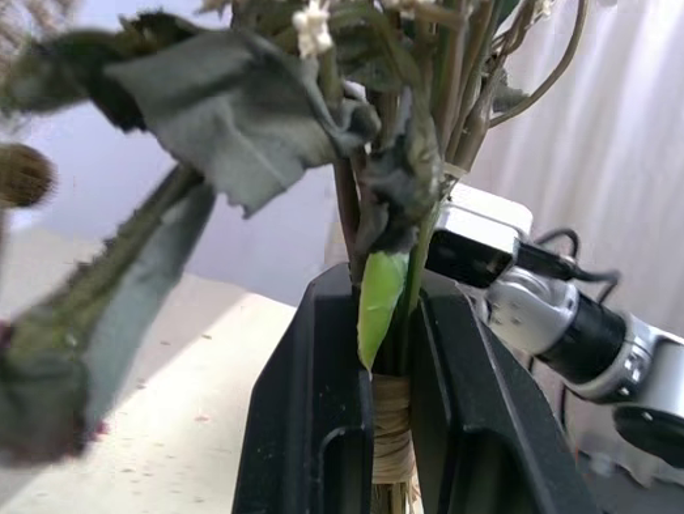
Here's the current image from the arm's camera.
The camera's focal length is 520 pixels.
Quick sanity check: the surface at x=114, y=69 more than 20 cm out from the camera?
[A] No [B] Yes
[A]
Depth reading at the surface at x=455, y=488?
[A] 4.4 cm [B] 6.6 cm [C] 3.0 cm
[B]
Compute the depth of the surface at x=122, y=77 in camera coordinates.
[A] 7.0 cm [B] 13.8 cm [C] 3.6 cm
[A]
Let me check the distance from the surface at x=621, y=195 to the surface at x=455, y=488.
[A] 57.8 cm [B] 124.9 cm
[B]
If you measured straight from the surface at x=483, y=21 to the surface at x=419, y=376 with a ruler, what would you get?
[A] 5.2 cm [B] 8.1 cm
[A]
Relative to the camera, is the surface at x=419, y=376 nearer than the surface at x=621, y=195?
[A] No [B] Yes
[B]
what is the distance from camera to the surface at x=645, y=72 minus the distance to the surface at x=483, y=21
[A] 254.1 cm [B] 158.8 cm [C] 62.0 cm [D] 99.2 cm
[D]
